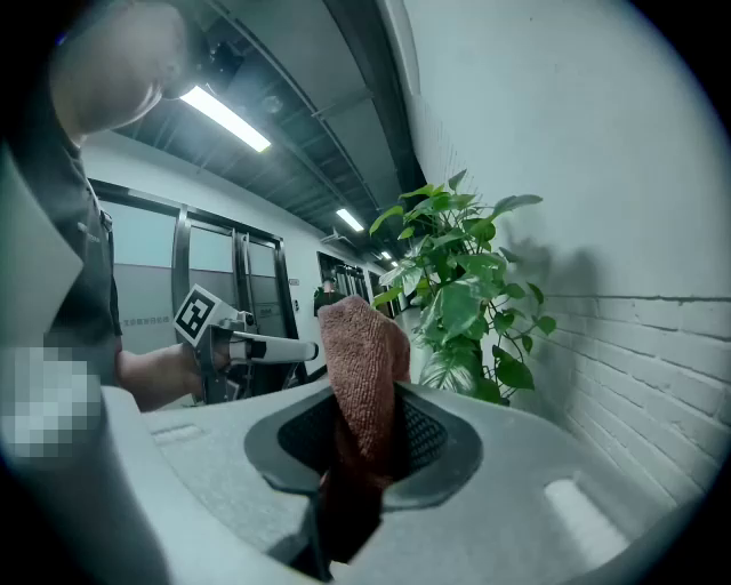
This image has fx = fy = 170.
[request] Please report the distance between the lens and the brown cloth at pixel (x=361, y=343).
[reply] Maybe 8.8 cm.
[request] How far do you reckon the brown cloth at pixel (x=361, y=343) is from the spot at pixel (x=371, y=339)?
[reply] Best guess: 0.6 cm.
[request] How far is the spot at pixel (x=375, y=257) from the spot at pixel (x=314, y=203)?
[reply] Straight line: 265.1 cm.
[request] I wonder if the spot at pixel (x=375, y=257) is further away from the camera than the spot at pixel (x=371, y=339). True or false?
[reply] True.
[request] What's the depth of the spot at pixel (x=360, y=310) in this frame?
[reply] The spot at pixel (x=360, y=310) sits about 9.9 cm away.
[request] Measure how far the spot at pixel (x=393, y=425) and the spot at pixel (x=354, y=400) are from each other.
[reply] Roughly 2.8 cm.
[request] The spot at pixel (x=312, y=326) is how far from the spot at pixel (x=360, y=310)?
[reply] I get 322.3 cm.
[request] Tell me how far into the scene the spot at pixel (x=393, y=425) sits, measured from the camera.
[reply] About 7.9 cm from the camera.
